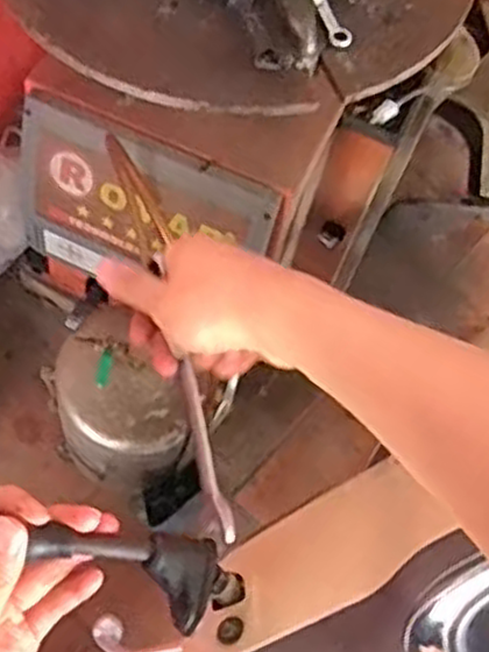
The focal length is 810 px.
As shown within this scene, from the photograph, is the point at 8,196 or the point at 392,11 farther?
the point at 8,196

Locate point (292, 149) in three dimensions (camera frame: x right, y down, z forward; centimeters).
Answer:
(5.8, -21.5, 98.5)

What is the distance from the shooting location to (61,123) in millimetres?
991

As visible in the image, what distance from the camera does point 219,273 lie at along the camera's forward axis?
386 millimetres

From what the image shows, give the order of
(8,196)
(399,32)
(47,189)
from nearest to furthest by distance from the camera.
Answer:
(399,32) < (47,189) < (8,196)

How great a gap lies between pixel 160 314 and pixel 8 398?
1.069m

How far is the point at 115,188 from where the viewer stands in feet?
3.307

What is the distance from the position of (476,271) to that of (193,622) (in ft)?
4.613

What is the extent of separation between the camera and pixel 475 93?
1.359 meters

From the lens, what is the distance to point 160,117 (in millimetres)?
932

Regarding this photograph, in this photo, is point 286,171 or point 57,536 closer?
point 57,536

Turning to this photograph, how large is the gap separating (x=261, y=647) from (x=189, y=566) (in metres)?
0.049

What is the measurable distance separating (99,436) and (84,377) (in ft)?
0.274

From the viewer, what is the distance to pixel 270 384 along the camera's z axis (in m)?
1.408

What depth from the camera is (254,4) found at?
78.8cm

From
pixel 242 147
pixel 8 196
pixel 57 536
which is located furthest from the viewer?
pixel 8 196

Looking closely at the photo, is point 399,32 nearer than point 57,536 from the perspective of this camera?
No

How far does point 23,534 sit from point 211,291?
138 mm

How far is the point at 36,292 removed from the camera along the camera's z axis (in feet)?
4.644

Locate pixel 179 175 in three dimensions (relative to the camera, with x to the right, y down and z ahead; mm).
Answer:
(-80, -185, 984)

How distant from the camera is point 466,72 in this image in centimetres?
121.2

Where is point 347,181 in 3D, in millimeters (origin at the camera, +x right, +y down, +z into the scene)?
(145, -207, 1162)

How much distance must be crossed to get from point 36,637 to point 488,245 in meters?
1.410
